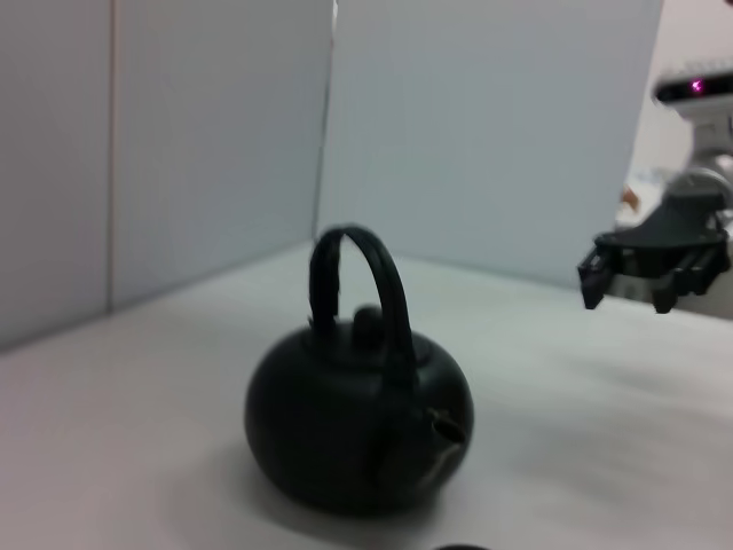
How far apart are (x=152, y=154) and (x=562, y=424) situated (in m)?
0.428

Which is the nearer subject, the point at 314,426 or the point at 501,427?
the point at 314,426

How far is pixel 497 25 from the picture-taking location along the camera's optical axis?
2.745 feet

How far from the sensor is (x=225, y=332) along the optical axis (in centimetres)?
60.9

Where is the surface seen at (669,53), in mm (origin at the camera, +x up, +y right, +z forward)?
(658, 910, 2064)

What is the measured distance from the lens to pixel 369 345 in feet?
1.226

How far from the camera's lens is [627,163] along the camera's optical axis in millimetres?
825

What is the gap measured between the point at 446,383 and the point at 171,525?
15.9 centimetres

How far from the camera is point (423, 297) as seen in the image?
761 millimetres

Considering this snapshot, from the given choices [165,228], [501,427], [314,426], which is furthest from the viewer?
[165,228]

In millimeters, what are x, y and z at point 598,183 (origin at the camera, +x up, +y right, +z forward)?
(112, 287, 841)

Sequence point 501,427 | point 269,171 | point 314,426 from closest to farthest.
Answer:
point 314,426 < point 501,427 < point 269,171

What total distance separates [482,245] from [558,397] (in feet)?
1.258

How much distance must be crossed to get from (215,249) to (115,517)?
45.0 cm

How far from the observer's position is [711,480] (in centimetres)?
45.7

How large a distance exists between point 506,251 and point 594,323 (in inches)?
7.67

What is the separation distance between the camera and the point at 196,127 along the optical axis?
2.292 ft

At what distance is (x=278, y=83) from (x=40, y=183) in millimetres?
358

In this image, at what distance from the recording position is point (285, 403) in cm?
36.4

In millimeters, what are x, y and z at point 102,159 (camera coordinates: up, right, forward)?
(99, -216, 592)

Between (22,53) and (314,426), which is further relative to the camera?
(22,53)

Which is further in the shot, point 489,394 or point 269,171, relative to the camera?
point 269,171

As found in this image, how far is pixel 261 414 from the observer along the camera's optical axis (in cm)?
37.4
